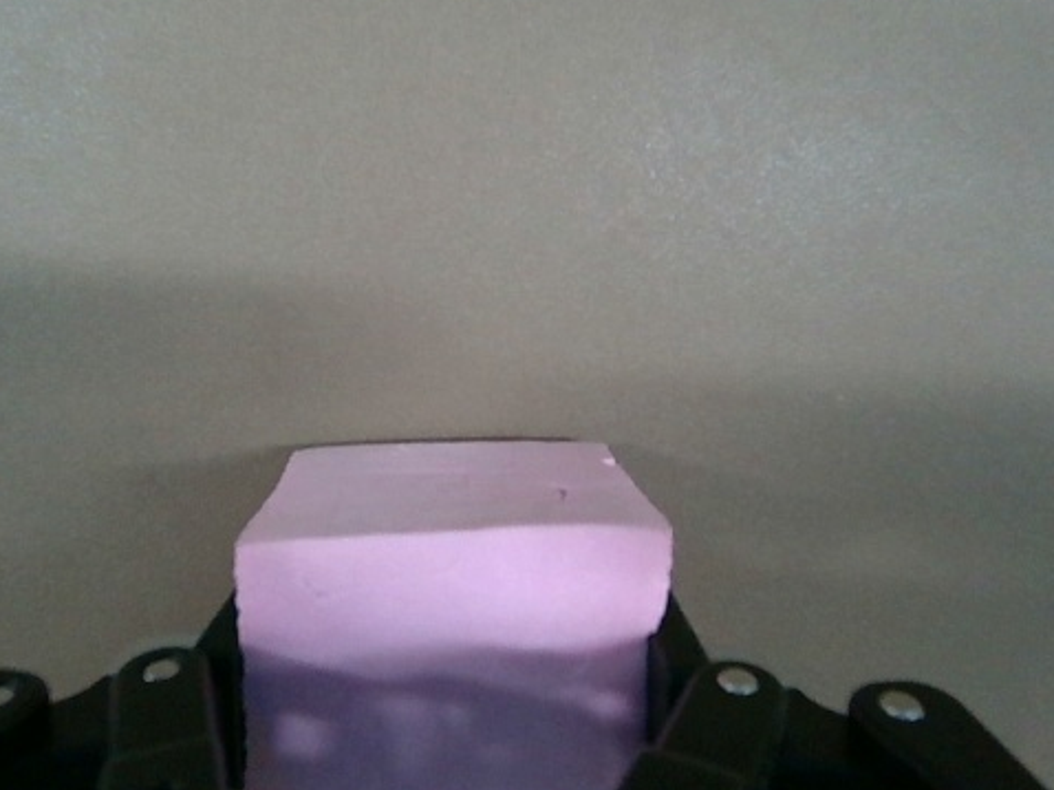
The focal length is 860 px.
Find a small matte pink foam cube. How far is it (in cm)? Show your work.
Position in the image: (450, 603)
Edge pixels: (239, 627), (653, 627)
Apparent size = 653 - 239 = 414 px
Actual size ~ 6.0 cm
Distance from the camera = focal length * actual size / apparent size = 860 * 6.0 / 414 = 12.5 cm
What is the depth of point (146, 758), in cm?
8.9
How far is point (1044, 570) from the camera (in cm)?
19.9
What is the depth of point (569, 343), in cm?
18.5
